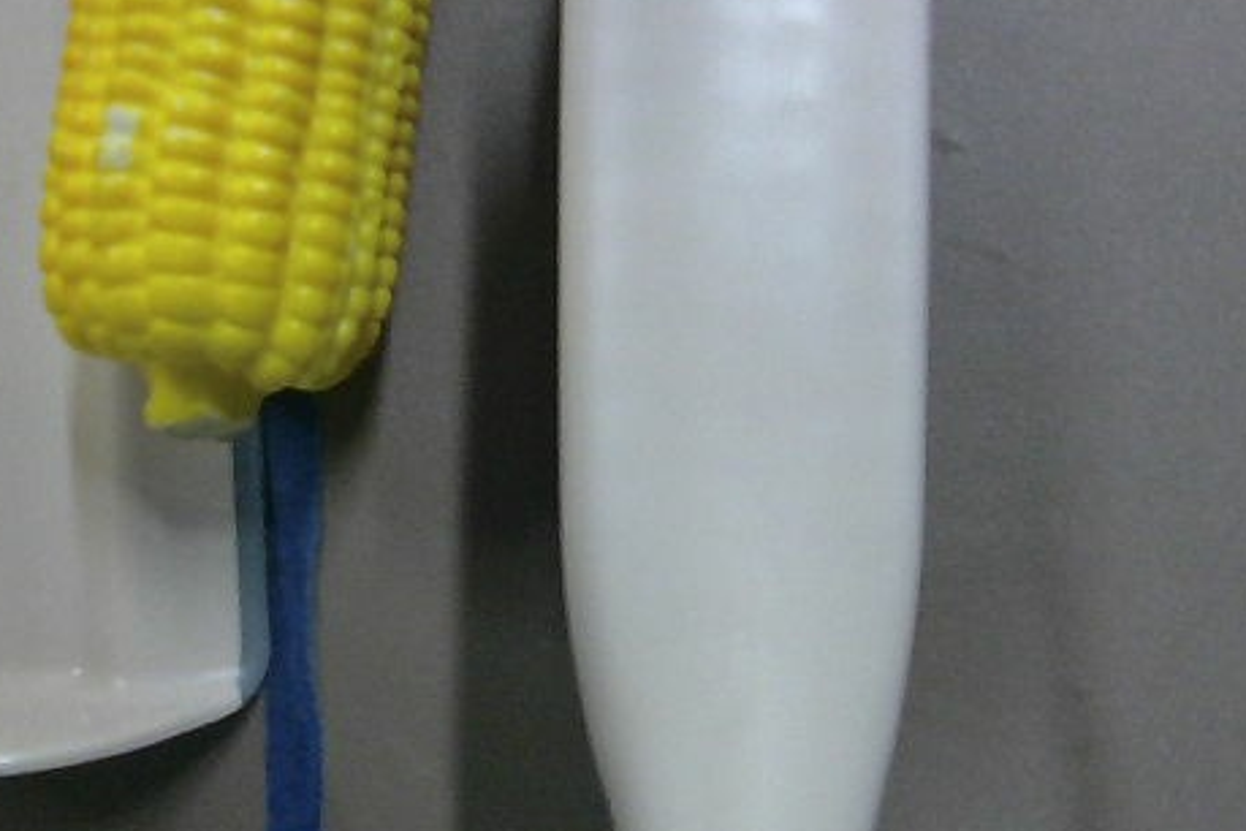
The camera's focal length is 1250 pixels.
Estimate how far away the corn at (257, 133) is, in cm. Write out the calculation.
Physical span ≈ 4.7 cm
Edges: (54, 108), (410, 153)
Apparent span = √((410 - 54)² + (153 - 108)²) = 359 px
Distance from the camera = focal length × physical span / apparent span = 1250 × 4.7 / 359 = 16.4 cm
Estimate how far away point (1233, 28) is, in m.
0.202
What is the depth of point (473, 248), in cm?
20.9
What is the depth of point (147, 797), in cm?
21.3
